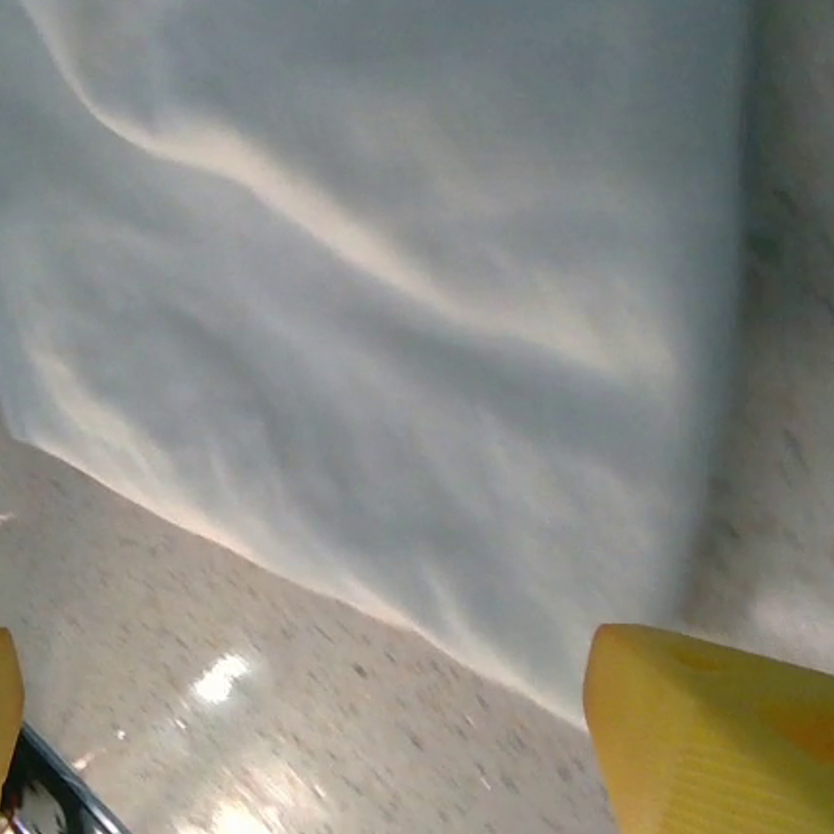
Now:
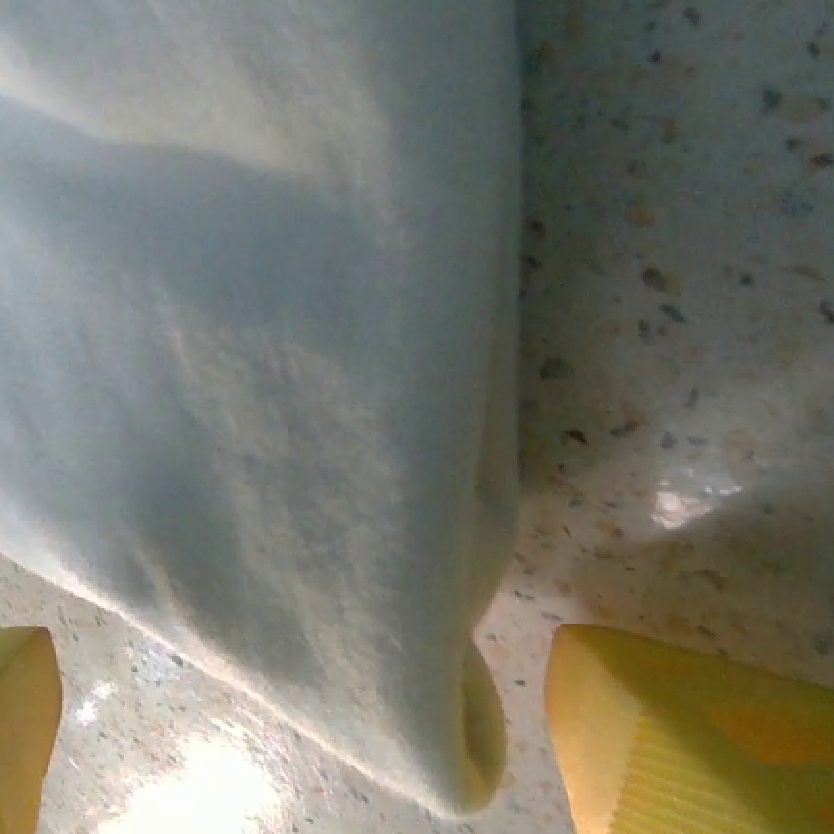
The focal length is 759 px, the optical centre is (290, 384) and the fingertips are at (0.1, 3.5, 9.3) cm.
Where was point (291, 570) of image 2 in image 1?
[562, 595]
